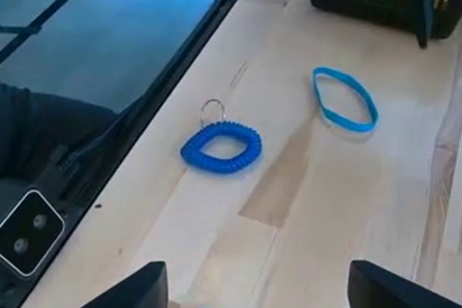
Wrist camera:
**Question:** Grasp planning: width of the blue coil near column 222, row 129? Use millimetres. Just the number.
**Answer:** 58

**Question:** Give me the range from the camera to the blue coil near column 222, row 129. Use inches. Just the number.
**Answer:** 12.6

